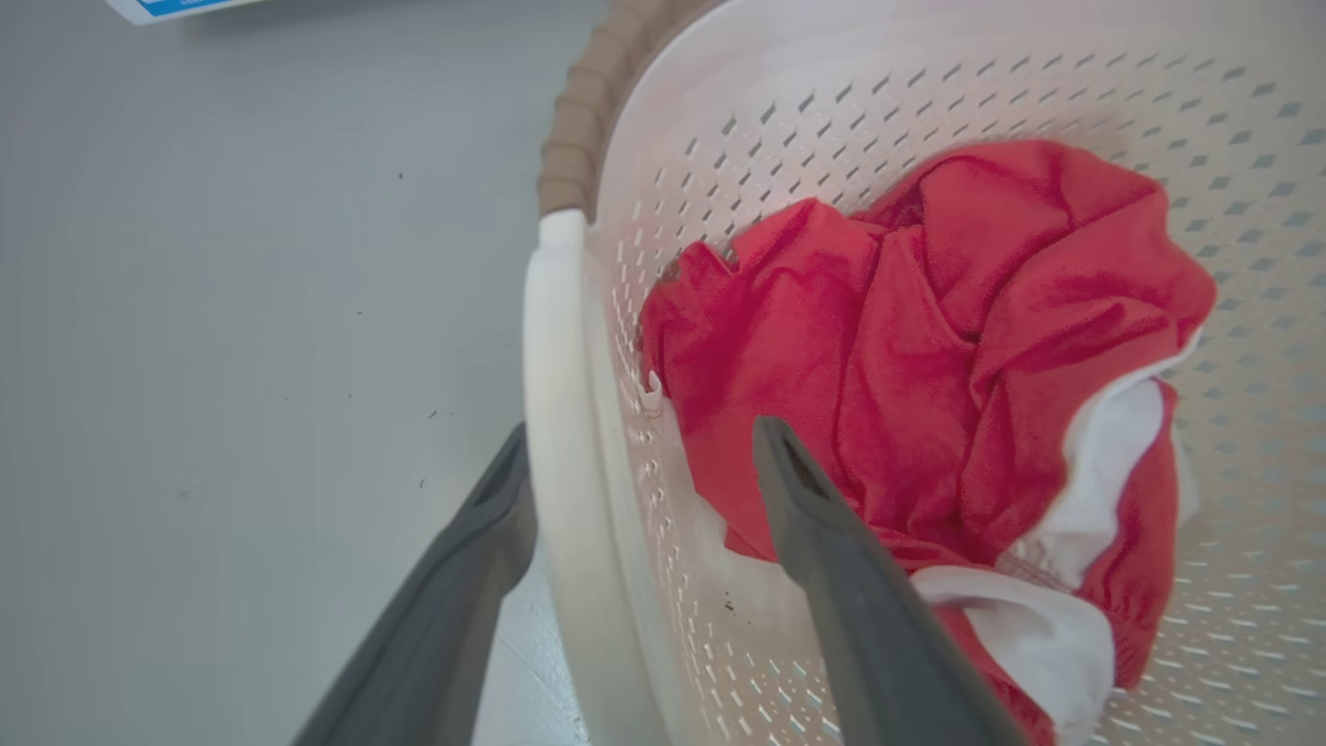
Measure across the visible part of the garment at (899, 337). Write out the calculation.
Real size ≈ 15.9 cm
Opposite edges: (740, 236), (1177, 513)
Size in the image = √((1177 − 740)² + (513 − 236)²) = 517 px
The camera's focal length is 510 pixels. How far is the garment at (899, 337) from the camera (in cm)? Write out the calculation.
Distance from the camera = focal length × real size ÷ size in the image = 510 × 15.9 ÷ 517 = 15.7 cm
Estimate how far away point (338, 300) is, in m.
0.222
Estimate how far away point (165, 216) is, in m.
0.215
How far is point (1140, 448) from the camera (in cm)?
13.7
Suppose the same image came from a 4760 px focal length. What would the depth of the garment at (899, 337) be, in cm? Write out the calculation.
Distance from the camera = focal length × real size ÷ size in the image = 4760 × 15.9 ÷ 517 = 146.4 cm
